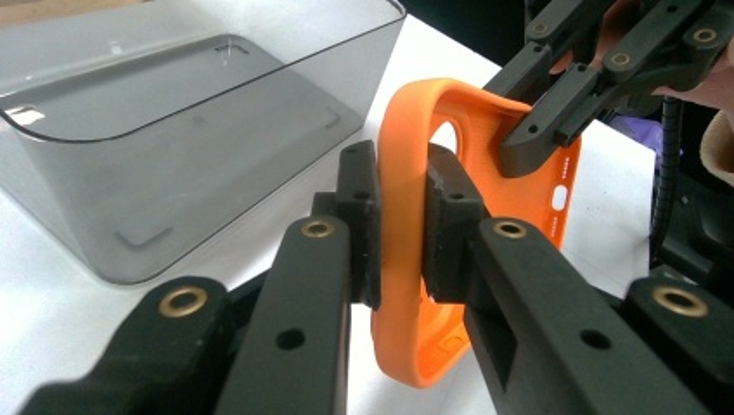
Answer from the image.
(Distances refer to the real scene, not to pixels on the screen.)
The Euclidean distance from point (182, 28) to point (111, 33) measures 2.2 in.
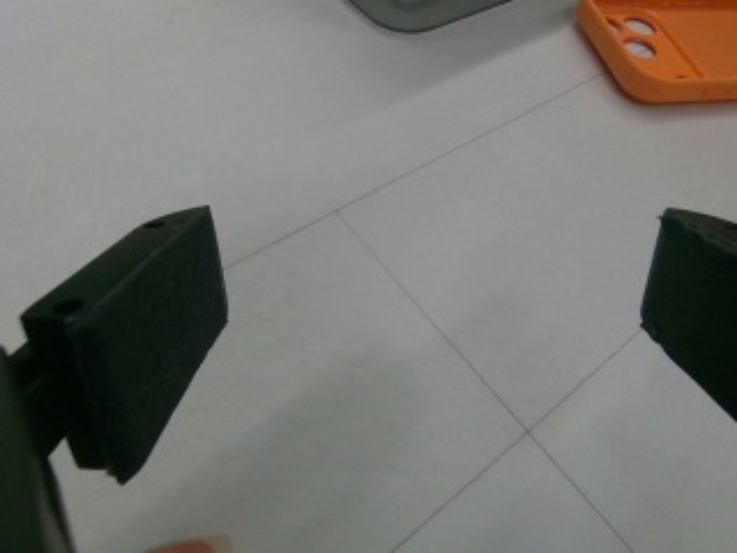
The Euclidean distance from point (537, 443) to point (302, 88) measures 6.3 in.
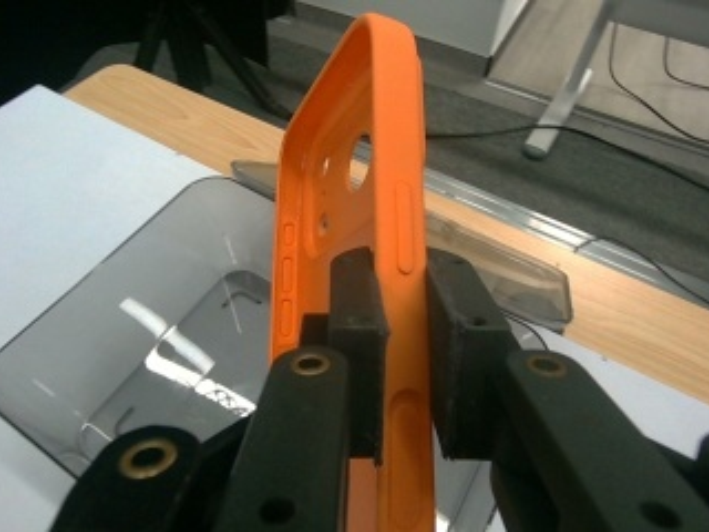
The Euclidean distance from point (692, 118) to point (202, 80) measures 63.9 in.
